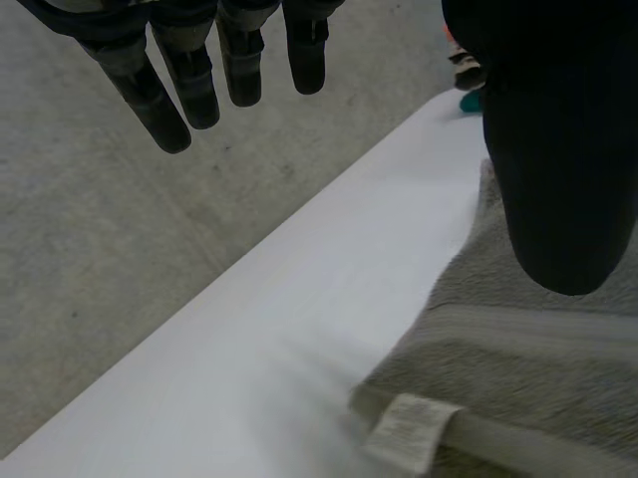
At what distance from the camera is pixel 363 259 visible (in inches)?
18.67

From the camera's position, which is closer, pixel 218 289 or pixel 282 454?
pixel 282 454

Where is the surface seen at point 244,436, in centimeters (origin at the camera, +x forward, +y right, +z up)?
(32.7, -6.3, -16.4)

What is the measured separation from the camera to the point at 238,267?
0.67 metres

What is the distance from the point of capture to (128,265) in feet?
1.99

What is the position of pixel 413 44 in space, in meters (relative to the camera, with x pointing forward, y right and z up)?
(0.866, 0.208, 0.442)

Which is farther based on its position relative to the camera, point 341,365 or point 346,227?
point 346,227

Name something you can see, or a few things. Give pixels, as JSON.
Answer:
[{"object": "towel", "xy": [518, 369]}, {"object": "small white label", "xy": [409, 429]}]

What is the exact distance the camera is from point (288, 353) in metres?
0.39

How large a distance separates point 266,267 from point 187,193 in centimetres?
18.5

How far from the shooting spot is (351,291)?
0.43 metres

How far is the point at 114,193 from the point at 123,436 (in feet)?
1.13

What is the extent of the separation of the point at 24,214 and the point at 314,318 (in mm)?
432

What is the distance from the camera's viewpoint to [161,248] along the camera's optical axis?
2.068 feet

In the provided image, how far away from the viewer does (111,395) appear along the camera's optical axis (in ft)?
1.70

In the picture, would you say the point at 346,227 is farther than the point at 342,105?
No

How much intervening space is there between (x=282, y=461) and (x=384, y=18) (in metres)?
0.84

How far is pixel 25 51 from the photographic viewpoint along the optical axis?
1.689 ft
